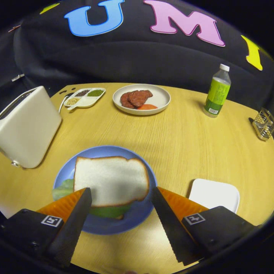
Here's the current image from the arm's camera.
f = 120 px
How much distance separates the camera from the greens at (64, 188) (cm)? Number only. 18.4
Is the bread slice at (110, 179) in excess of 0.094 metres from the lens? yes
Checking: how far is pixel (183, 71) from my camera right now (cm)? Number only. 47.9
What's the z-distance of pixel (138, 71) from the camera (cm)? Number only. 53.5
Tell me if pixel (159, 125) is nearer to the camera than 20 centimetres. no
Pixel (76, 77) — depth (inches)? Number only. 24.1
